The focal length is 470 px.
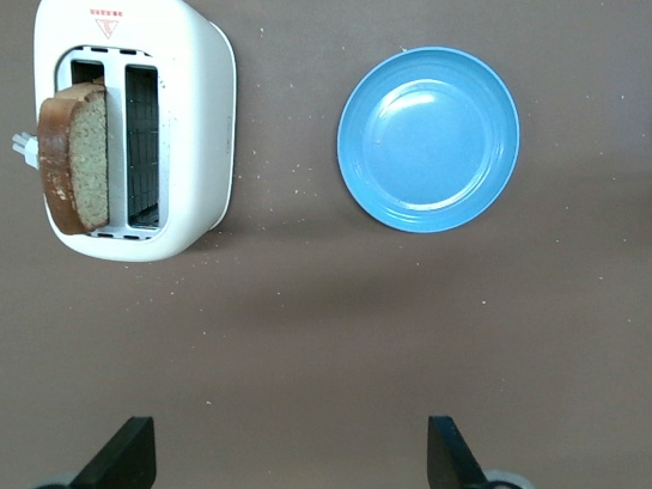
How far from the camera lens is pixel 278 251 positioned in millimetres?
560

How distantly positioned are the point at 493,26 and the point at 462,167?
152 mm

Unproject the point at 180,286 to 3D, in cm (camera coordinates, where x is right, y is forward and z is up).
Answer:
(-18.0, 56.8, -5.2)

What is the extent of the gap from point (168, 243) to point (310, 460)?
403mm

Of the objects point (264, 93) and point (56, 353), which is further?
point (56, 353)

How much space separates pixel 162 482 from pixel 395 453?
1.081ft

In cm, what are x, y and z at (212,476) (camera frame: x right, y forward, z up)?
(-15.9, 63.8, -32.5)

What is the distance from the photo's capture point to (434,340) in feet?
1.940

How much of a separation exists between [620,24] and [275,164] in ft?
1.325

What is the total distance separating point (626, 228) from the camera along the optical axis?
55.9 cm

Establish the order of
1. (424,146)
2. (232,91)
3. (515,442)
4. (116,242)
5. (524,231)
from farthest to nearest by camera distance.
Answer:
(515,442) → (524,231) → (424,146) → (232,91) → (116,242)

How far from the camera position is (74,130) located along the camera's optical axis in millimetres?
313

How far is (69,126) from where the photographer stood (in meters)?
0.308

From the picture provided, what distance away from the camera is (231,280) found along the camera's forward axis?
567 millimetres

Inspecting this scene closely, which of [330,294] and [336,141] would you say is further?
[330,294]

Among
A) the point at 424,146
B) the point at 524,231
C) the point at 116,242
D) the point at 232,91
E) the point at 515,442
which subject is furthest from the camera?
the point at 515,442

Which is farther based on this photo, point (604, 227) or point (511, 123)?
point (604, 227)

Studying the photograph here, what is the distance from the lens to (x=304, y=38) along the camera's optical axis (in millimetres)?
501

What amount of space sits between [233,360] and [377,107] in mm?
358

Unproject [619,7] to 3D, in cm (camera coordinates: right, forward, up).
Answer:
(31.3, 49.8, 25.3)

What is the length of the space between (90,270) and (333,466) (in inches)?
16.29

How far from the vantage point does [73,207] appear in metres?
0.320

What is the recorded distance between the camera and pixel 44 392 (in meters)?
0.602
